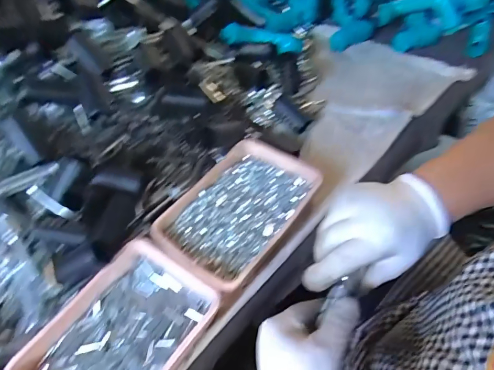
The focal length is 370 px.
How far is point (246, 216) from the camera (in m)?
0.462
